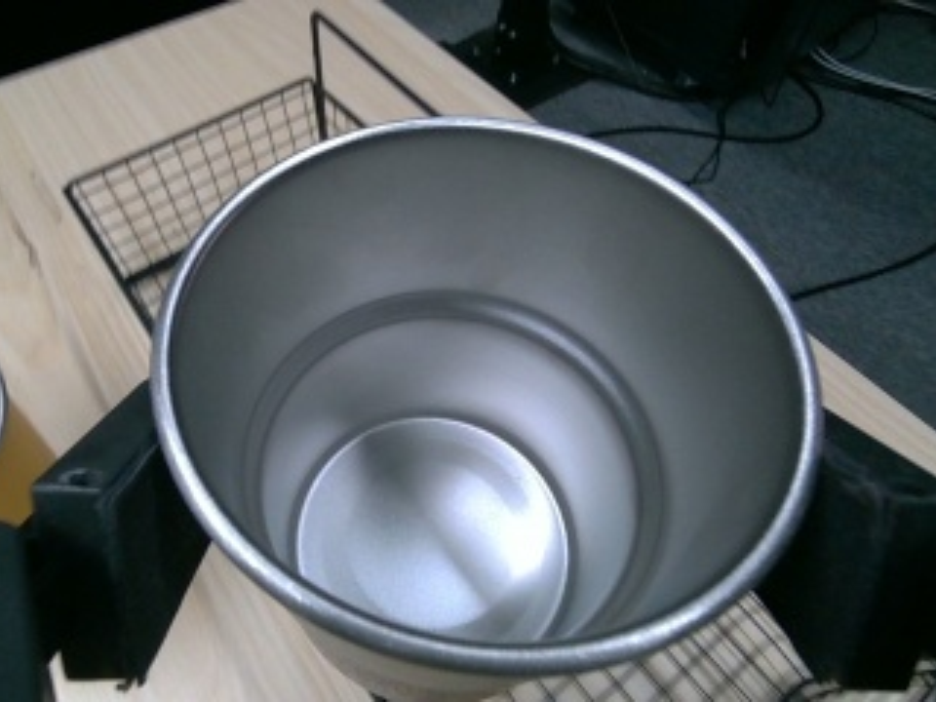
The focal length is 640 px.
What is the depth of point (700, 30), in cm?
140.9
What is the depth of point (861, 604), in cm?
6.5
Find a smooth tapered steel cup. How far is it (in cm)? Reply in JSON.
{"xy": [487, 408], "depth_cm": 13.4}
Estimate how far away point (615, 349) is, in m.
0.104
